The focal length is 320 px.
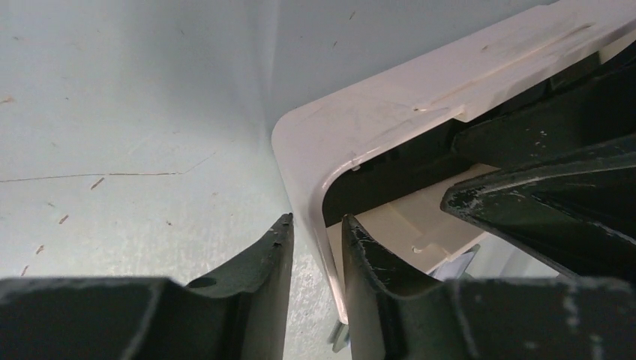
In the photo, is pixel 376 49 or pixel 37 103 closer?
pixel 37 103

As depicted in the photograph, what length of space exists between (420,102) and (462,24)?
0.09 m

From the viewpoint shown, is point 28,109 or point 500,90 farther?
point 500,90

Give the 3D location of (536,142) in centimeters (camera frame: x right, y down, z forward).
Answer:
(11.7, -2.0, 17.3)

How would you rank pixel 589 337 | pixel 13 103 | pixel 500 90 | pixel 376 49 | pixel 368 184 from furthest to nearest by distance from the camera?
pixel 368 184, pixel 376 49, pixel 500 90, pixel 13 103, pixel 589 337

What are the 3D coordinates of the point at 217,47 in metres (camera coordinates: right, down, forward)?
(-0.040, -0.051, 0.123)

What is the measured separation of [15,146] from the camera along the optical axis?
106mm

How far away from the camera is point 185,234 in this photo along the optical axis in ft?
0.51

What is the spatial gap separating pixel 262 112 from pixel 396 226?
4.06 inches

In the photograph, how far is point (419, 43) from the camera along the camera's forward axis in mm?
173

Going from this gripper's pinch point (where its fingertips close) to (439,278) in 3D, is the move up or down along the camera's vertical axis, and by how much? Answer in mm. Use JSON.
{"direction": "down", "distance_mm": 79}

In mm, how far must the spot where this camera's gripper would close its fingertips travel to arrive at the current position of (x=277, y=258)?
57

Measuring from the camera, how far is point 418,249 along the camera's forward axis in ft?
0.59

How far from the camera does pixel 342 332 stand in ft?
0.91

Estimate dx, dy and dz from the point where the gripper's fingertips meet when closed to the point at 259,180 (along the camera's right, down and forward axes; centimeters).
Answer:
(-2.9, -1.9, 1.3)

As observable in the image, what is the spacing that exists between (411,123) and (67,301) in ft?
0.35

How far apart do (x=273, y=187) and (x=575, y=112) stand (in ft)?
0.52

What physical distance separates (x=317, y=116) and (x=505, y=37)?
113 mm

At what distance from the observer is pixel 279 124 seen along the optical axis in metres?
0.15

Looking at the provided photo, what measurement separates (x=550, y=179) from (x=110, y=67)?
0.532 ft

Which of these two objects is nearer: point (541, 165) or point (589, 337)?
point (589, 337)

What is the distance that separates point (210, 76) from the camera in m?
0.13

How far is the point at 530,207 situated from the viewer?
0.413ft

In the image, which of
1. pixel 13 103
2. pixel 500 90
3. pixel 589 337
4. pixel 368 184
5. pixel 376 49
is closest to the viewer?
pixel 589 337

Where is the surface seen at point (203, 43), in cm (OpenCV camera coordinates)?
(-4.4, -5.2, 12.1)

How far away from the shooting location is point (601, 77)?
151mm

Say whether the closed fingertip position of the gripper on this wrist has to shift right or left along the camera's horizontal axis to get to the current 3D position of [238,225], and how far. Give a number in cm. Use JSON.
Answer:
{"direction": "left", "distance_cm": 4.2}
